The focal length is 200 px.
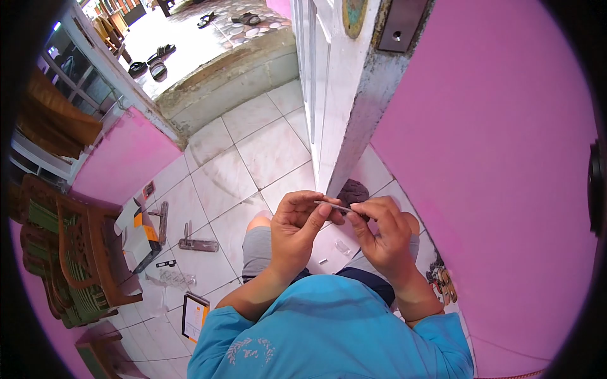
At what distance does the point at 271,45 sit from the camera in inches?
30.59

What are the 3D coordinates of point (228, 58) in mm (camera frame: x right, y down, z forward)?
(-388, -631, 731)

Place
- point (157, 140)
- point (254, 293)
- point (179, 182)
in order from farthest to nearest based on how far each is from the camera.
1. point (179, 182)
2. point (157, 140)
3. point (254, 293)

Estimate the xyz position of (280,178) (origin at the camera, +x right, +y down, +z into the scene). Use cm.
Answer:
(-12.6, -4.9, 89.3)

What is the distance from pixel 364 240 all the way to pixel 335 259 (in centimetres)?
60.8

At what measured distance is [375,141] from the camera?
88.6cm

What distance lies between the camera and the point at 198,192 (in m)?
0.881

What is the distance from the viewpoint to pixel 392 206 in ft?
0.761

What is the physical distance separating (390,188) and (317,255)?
1.479 feet

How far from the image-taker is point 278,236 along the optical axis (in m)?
0.260

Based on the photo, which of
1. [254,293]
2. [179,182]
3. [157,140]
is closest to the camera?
[254,293]

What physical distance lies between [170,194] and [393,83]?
1125 mm

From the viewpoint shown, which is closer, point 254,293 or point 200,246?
point 254,293

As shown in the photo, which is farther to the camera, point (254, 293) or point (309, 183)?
point (309, 183)

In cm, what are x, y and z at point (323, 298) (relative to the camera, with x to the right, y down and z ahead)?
(3.1, 22.1, 34.6)

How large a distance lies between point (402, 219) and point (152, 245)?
42.25 inches

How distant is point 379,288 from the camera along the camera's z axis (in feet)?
1.489

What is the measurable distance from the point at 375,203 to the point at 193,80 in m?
0.941

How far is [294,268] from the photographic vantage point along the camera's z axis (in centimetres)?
26.1

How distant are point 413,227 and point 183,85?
1.132 meters

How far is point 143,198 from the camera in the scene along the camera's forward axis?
0.840 metres

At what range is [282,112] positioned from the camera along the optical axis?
98.6 cm
